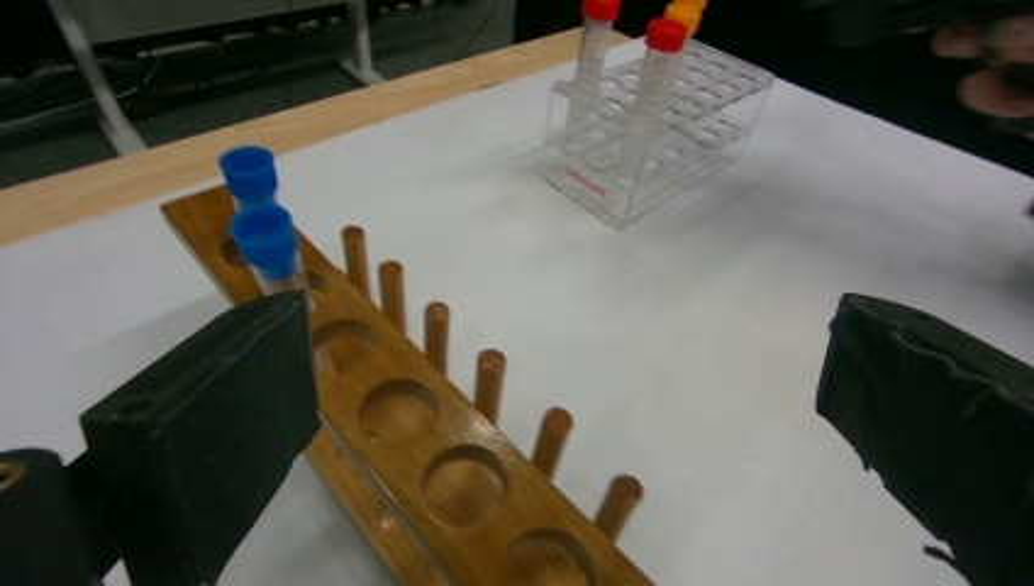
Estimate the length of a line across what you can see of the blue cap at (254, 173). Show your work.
Real size ≈ 1.4 cm
Endpoints: (226, 180), (273, 169)
Size in pixels = √((273 − 226)² + (180 − 169)²) = 48 px
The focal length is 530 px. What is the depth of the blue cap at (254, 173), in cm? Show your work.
Distance from the camera = focal length × real size ÷ size in pixels = 530 × 1.4 ÷ 48 = 15.5 cm
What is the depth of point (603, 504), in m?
0.159
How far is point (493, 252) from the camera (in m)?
0.333
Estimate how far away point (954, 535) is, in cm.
6.5
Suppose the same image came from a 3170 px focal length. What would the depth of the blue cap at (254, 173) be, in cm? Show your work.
Distance from the camera = focal length × real size ÷ size in pixels = 3170 × 1.4 ÷ 48 = 92.5 cm
